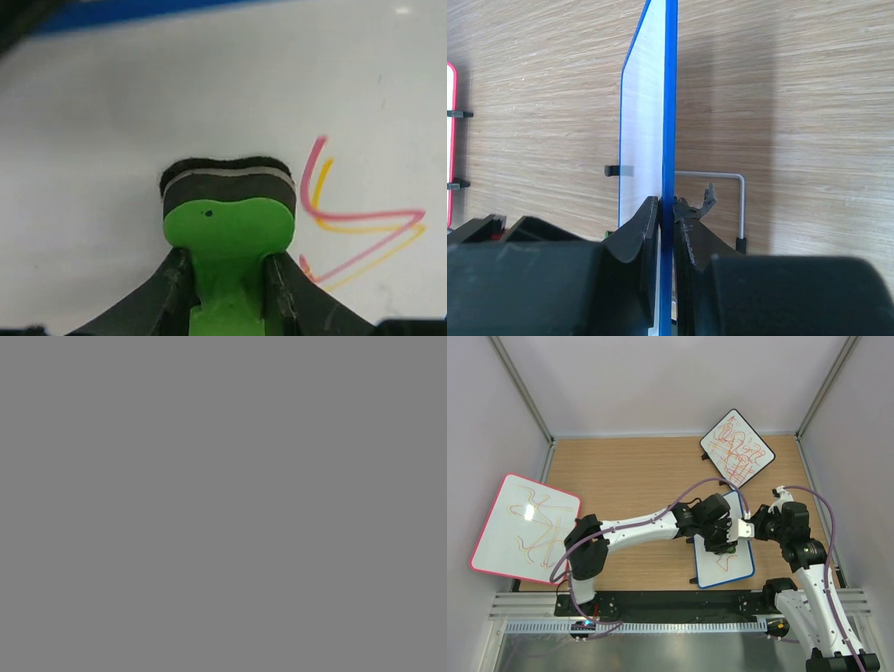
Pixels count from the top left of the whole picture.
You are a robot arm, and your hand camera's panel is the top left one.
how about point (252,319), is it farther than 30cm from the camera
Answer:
nope
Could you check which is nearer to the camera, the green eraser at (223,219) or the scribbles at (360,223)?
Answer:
green eraser
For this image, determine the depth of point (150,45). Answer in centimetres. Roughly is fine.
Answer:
11
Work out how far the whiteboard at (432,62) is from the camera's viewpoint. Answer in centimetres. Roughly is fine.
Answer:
12
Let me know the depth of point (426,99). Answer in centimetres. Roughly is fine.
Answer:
13
